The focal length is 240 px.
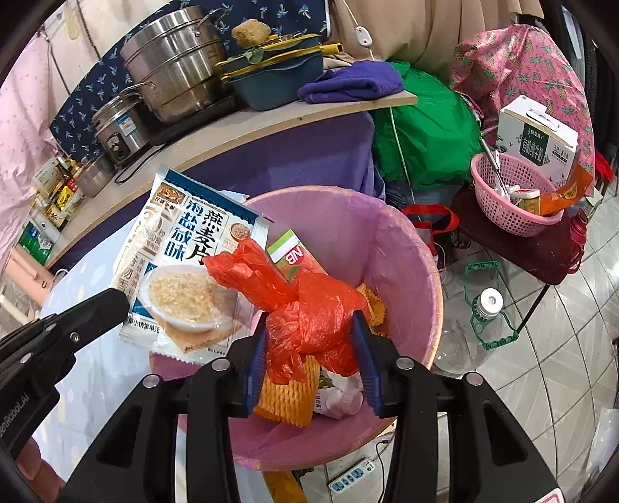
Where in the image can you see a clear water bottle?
[476, 329]

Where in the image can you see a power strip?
[352,476]

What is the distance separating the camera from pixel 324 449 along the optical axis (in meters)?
0.101

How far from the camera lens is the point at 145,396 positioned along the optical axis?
5.4 cm

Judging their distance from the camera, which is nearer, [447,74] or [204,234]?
[204,234]

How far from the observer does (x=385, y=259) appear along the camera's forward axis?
0.734ft

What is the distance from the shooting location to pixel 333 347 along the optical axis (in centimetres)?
10.7

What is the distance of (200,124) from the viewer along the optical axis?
0.512m

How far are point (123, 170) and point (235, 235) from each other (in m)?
0.774

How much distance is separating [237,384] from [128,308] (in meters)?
0.080

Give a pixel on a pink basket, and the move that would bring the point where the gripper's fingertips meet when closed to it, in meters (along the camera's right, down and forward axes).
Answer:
[510,197], offset (0.494, -0.192, 0.297)

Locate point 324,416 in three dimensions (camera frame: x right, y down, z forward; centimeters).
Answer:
(1.5, 17.1, 22.3)

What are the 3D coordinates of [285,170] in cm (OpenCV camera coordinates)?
(-6.0, -21.0, 53.4)

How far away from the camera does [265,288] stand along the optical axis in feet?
0.356

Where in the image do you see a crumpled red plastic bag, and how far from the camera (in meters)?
(309, 309), 0.108 meters

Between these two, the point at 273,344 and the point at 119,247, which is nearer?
the point at 273,344

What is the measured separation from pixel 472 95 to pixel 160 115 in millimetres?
985

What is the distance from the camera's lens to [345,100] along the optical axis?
0.348 metres

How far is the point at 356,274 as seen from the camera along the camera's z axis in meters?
0.279

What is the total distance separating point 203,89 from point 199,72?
0.054m

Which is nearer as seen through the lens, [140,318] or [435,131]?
[140,318]
